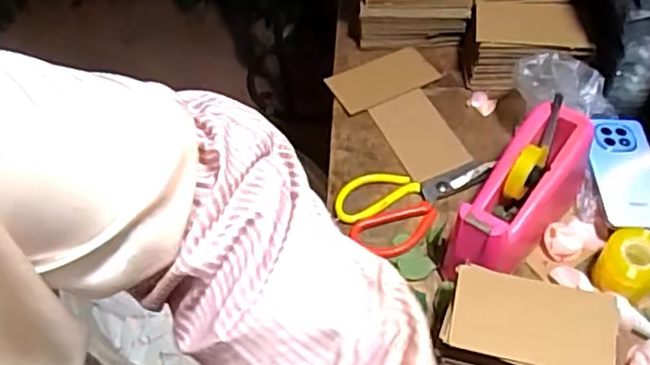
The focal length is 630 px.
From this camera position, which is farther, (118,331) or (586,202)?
(118,331)

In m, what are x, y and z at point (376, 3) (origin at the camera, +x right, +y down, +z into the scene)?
(0.067, -0.234, 0.825)

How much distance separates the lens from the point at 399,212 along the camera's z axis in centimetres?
73.0

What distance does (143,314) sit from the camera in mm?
1189

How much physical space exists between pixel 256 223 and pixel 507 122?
22.56 inches

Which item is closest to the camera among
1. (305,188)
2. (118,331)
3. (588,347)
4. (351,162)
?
(305,188)

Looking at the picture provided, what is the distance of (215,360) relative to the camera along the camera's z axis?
32.0cm

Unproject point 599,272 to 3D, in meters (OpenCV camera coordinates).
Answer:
(0.281, 0.092, 0.650)

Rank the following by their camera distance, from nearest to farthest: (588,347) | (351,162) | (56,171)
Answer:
(56,171) → (588,347) → (351,162)

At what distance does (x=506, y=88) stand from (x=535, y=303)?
332 millimetres

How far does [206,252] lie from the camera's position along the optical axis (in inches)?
11.93

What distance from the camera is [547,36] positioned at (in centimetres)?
81.6

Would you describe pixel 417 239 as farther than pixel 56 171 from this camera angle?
Yes

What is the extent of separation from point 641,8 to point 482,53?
0.611 feet

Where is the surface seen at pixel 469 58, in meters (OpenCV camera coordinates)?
(0.195, -0.167, 0.855)

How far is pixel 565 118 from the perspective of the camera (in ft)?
2.195

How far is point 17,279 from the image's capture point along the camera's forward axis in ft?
0.859

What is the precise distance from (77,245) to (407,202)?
19.48 inches

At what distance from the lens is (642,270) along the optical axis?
618 millimetres

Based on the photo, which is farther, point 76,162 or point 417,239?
point 417,239

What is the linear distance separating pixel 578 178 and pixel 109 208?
58.2cm

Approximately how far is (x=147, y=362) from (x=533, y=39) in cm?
85.8

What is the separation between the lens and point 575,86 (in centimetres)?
73.3
